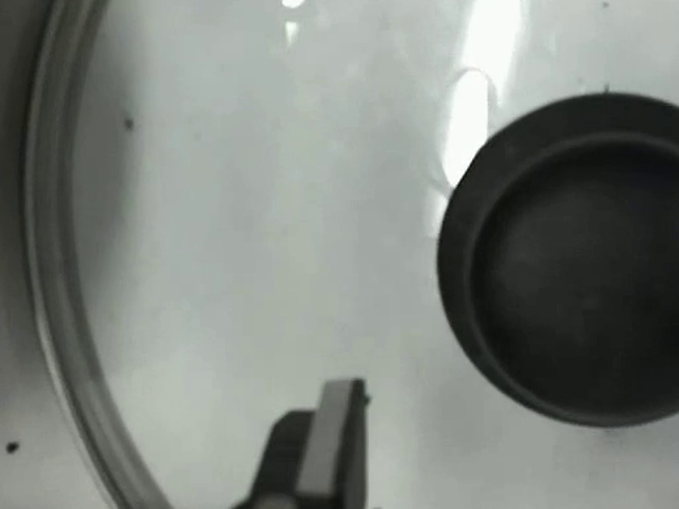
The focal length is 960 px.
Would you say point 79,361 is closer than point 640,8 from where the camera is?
No

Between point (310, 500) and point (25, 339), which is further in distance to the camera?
point (25, 339)

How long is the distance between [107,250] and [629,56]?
12.4 cm

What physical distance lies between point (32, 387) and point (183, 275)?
4.9 cm

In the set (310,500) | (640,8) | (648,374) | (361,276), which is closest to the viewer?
(310,500)

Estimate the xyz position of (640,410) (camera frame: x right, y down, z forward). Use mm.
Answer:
(52, 27, 159)

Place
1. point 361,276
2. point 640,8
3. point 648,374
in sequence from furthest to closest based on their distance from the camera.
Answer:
point 361,276 → point 640,8 → point 648,374

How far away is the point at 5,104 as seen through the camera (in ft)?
0.748

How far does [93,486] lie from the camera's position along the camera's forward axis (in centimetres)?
24.0

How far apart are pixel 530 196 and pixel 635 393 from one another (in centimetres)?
3.8

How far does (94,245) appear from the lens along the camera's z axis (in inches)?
9.02

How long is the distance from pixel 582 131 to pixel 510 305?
0.031 metres

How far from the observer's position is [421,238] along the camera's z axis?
21.0 cm

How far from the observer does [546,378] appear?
0.162m

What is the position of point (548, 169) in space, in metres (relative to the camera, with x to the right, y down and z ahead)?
(0.035, -0.014, 0.157)

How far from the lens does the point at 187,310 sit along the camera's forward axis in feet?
0.743

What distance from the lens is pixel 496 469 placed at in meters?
0.215

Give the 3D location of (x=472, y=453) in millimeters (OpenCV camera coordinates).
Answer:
(31, 46, 215)

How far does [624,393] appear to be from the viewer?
0.159m

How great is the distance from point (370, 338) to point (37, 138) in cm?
8.8

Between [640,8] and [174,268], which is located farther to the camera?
[174,268]

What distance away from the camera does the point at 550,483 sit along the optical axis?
0.212 metres

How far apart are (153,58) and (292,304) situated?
6.2 centimetres
